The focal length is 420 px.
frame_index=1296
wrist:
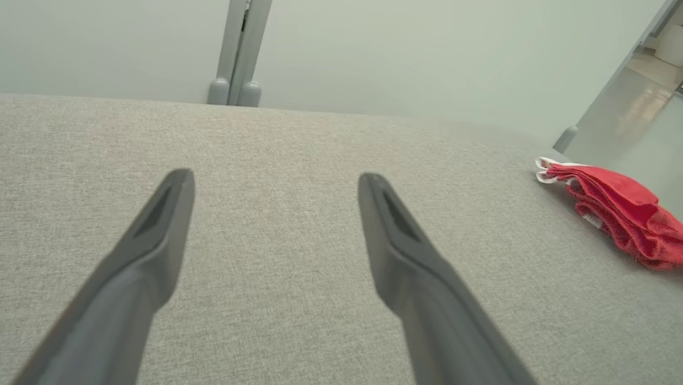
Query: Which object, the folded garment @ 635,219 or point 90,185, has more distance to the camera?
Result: folded garment @ 635,219
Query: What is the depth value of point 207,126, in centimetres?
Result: 39.6
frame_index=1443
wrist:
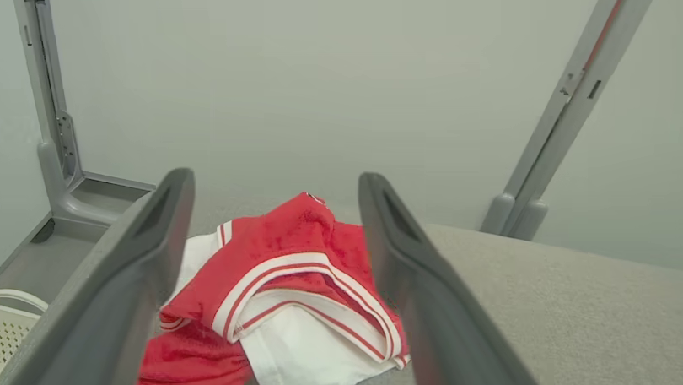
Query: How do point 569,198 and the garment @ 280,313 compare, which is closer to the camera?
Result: garment @ 280,313
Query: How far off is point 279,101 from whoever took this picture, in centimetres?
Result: 80.9
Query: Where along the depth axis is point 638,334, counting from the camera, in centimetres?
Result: 47.7
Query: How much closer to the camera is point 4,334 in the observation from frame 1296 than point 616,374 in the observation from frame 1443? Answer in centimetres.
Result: 24.3
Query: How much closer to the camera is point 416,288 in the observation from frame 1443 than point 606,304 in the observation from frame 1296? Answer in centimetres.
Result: 32.5
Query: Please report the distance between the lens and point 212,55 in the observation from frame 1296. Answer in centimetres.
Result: 73.0
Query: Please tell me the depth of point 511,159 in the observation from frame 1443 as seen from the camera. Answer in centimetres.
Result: 87.4
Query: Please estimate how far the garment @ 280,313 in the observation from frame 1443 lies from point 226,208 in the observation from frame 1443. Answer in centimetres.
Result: 20.4
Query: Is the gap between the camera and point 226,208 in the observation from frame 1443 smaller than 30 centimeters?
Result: nope
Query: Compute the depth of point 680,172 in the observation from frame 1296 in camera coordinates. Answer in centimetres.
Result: 221.6
